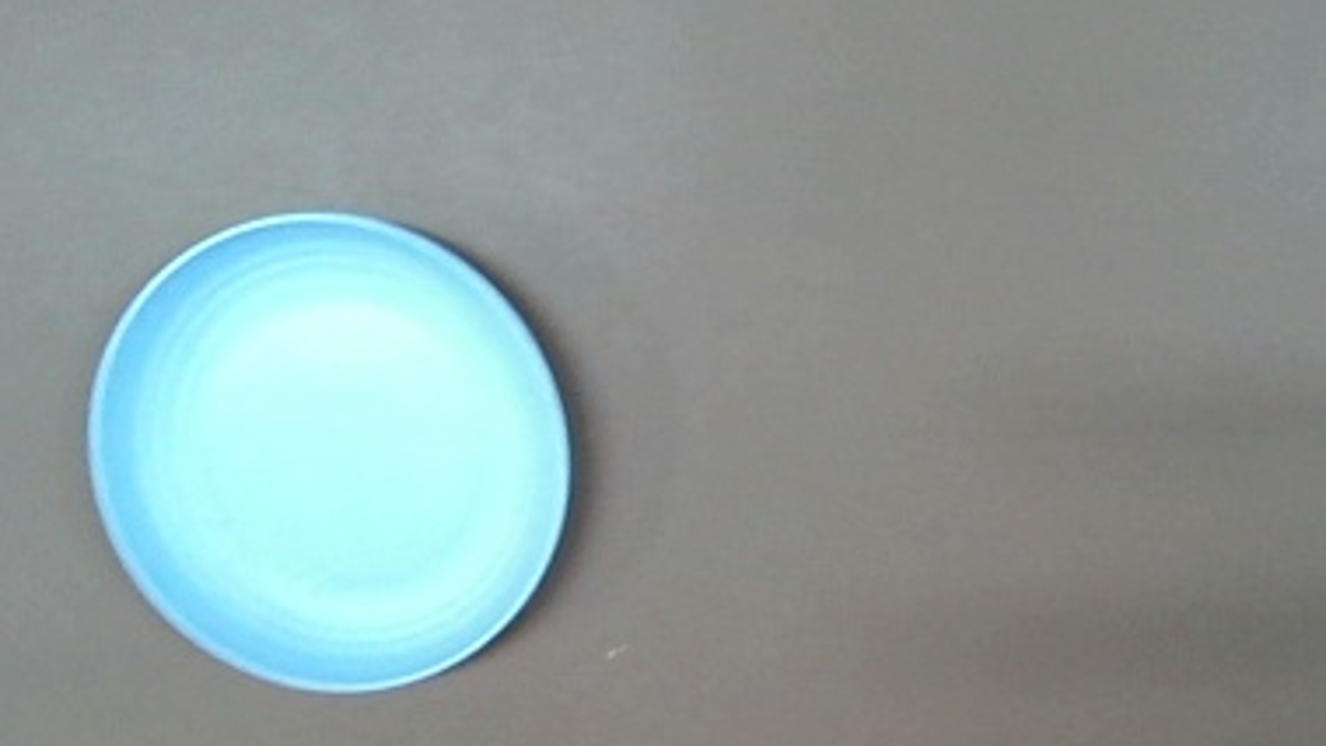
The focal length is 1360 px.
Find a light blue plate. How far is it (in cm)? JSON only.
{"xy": [330, 425], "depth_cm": 58.0}
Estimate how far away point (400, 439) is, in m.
0.580
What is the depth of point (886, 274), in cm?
56.6
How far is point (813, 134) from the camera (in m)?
0.554
